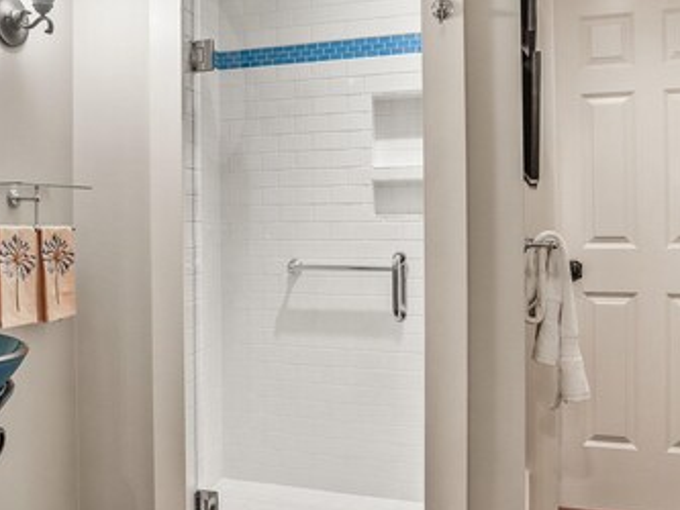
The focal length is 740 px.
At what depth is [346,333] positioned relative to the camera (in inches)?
99.1

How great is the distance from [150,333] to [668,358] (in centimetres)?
220

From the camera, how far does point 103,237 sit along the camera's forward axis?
7.25ft

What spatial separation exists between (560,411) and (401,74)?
5.72ft

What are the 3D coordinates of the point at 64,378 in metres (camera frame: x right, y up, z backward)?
(-0.84, -0.38, -2.17)

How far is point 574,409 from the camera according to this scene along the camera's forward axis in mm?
3336

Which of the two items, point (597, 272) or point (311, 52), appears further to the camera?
point (597, 272)

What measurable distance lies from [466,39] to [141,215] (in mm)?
1035

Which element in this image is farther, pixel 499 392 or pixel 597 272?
pixel 597 272

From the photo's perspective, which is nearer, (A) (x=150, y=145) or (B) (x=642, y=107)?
(A) (x=150, y=145)

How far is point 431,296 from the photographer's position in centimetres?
198

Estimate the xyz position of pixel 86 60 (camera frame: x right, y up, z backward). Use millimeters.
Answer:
(-781, 602, -2213)

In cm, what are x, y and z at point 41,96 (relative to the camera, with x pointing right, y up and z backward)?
(-87, 46, -207)

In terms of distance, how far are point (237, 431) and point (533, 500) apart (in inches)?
57.7

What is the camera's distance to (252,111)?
2358 mm

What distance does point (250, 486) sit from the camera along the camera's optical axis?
2391mm

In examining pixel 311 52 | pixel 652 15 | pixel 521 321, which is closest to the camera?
pixel 521 321

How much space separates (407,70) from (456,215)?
58 centimetres

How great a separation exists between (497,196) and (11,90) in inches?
52.5

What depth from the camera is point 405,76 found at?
2.31 m

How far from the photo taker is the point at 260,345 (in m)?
2.45

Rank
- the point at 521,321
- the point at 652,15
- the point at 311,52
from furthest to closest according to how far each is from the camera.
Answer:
the point at 652,15, the point at 311,52, the point at 521,321

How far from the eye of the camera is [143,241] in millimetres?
2180
